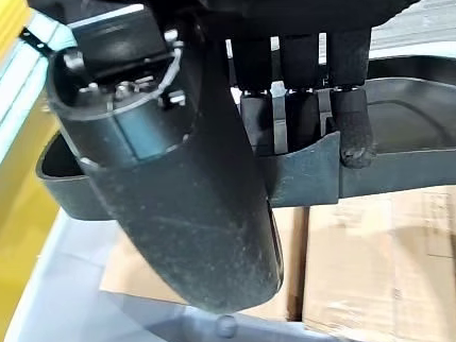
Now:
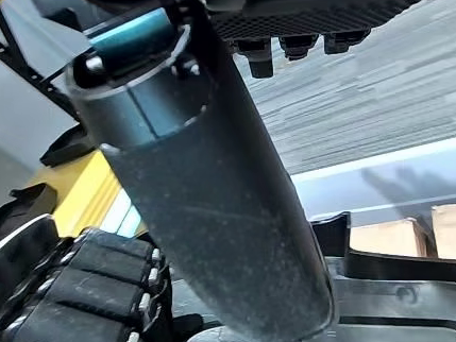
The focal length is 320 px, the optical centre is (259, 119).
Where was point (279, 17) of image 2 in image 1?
on the gripper
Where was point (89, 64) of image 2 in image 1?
on the gripper
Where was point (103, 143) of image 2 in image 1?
on the gripper
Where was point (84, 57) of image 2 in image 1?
on the gripper
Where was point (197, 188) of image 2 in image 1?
on the gripper
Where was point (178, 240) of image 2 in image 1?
on the gripper
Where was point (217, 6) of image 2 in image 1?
on the gripper
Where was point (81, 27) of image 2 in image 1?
on the gripper
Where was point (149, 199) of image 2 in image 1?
on the gripper
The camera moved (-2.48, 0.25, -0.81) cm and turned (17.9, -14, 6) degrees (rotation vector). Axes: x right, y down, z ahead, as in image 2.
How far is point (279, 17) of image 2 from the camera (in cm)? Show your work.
In image 1: it moves with the camera, so can't triangulate
Estimated depth ≈ 6.8 cm
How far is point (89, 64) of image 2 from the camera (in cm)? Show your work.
In image 1: it moves with the camera, so can't triangulate
Estimated depth ≈ 5.9 cm
